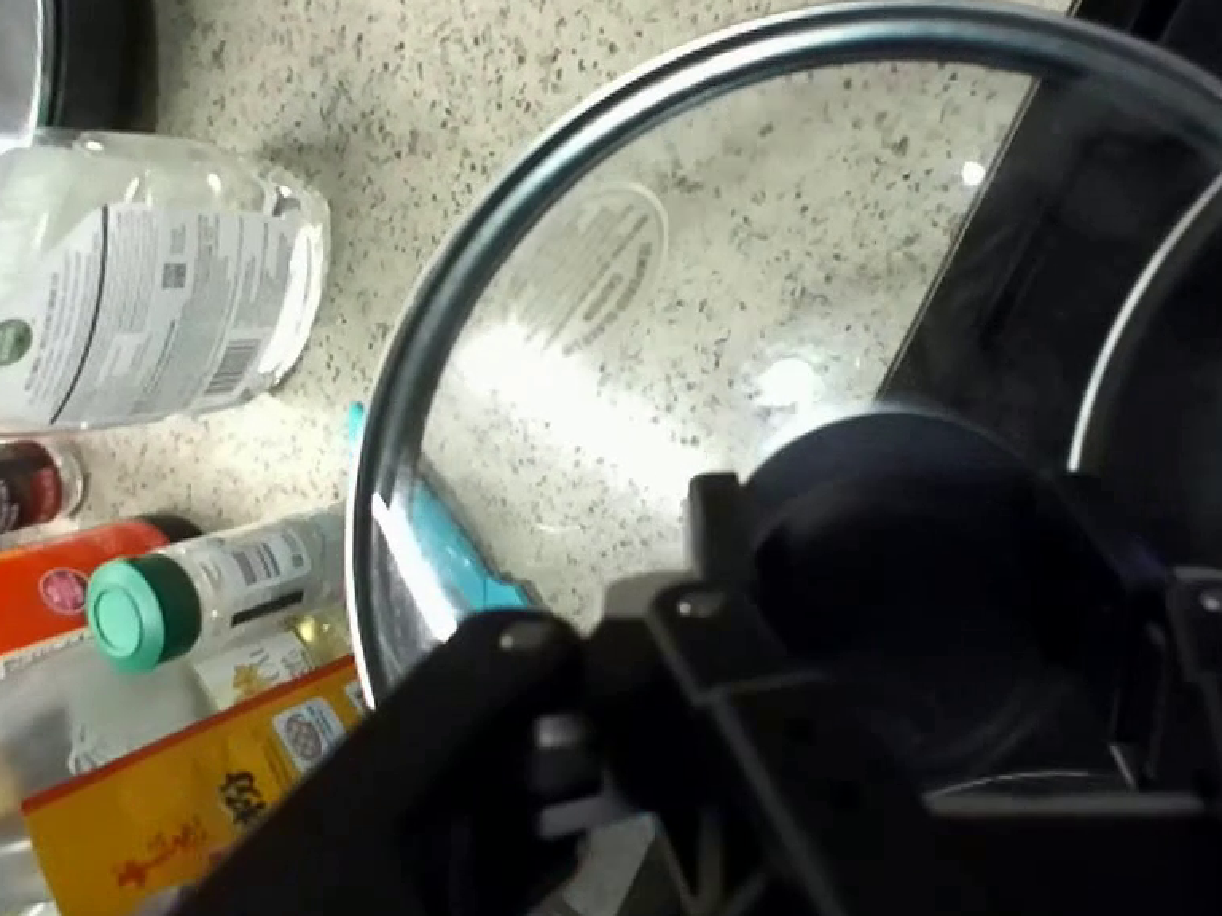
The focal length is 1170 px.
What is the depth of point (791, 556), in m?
0.160
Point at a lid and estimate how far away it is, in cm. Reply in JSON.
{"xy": [145, 612], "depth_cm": 40.5}
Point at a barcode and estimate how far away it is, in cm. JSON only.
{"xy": [238, 357], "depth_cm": 47.5}
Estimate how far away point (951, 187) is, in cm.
36.6
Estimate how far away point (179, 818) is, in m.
0.405
